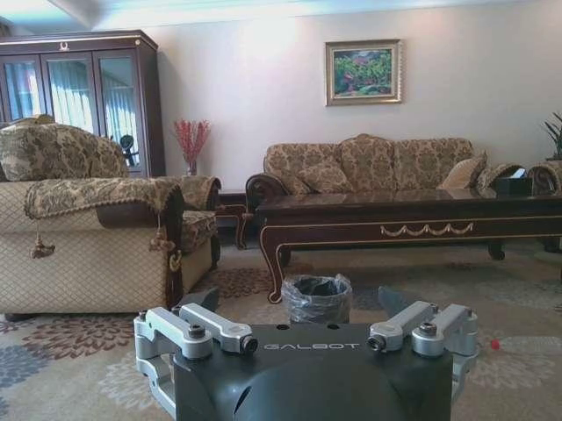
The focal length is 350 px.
How far into the scene is the surface at (480,30), counting from the camera? Reply in plain English. Answer: 3.59 metres, roughly.
Guess how far the surface at (474,112) is from the lens. Reply in plain English. Answer: Around 3.70 metres.
Which of these two is further from the camera: the surface at (69,202), the surface at (436,17)? Reply in plain English. Answer: I think the surface at (436,17).
Could you estimate how far the surface at (306,159) is from the camera? Reply in plain English. Answer: It's 3.51 metres away.
